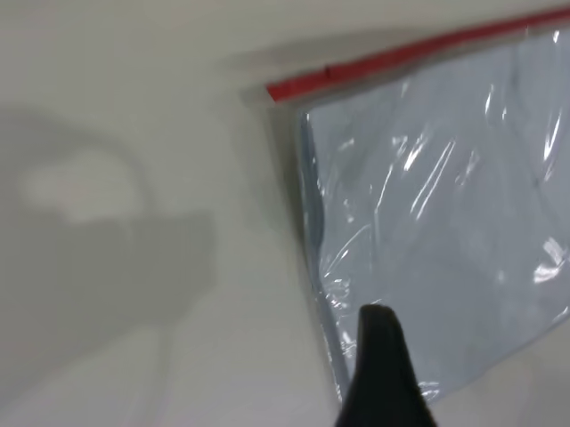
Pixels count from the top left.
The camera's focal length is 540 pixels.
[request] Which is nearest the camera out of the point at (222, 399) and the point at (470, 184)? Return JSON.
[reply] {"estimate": "point at (222, 399)"}
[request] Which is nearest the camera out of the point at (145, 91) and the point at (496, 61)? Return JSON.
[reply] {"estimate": "point at (145, 91)"}
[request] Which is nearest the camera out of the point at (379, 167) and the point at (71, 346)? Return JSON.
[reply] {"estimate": "point at (71, 346)"}
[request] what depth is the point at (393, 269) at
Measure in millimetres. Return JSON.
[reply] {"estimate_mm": 349}
